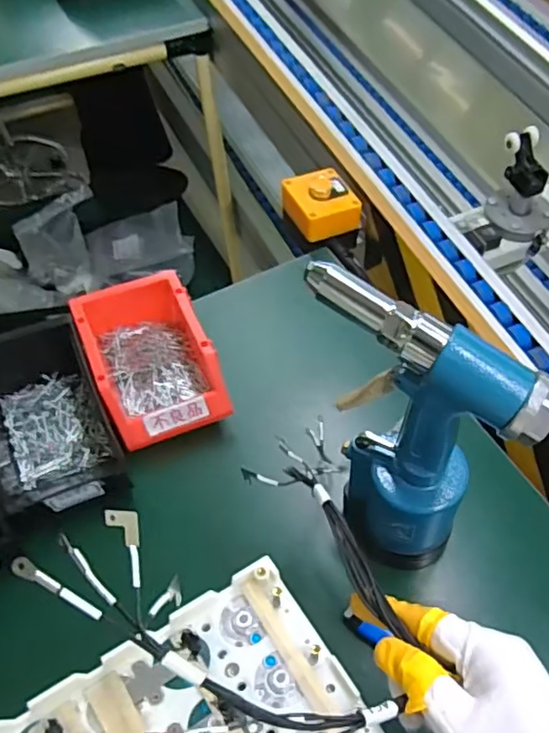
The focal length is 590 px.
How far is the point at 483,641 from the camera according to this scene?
0.266 m

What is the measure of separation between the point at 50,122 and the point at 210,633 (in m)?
2.089

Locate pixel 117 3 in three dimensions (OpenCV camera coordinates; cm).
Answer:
(-25.8, -61.4, 126.2)

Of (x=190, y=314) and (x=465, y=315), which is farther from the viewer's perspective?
(x=465, y=315)

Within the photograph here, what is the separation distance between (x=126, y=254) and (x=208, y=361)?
3.712ft

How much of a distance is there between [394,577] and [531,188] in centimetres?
63.9

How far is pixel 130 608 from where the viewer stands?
27.3 cm

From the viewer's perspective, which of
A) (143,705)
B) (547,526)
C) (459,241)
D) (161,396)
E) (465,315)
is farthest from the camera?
(459,241)

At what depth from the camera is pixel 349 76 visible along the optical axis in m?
1.890

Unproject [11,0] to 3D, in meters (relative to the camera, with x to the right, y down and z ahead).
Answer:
(-0.472, -0.655, 1.373)

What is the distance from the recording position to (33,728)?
316 mm

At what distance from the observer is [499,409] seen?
32.6 centimetres

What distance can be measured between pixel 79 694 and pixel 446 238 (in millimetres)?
672

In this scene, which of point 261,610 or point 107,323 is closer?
point 261,610

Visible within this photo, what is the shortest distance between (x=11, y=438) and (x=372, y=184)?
52.9cm

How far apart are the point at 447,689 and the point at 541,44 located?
1215mm

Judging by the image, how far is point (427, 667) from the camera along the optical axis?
27.1 centimetres

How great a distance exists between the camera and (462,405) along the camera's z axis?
1.110ft

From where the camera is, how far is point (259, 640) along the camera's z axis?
33.8 centimetres

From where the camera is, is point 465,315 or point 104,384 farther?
point 465,315

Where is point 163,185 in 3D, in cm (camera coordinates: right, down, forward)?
(-30.3, -49.5, 194.9)

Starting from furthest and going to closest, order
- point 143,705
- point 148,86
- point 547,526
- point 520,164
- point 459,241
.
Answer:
1. point 148,86
2. point 520,164
3. point 459,241
4. point 547,526
5. point 143,705

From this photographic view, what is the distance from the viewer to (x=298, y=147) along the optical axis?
1.181 meters
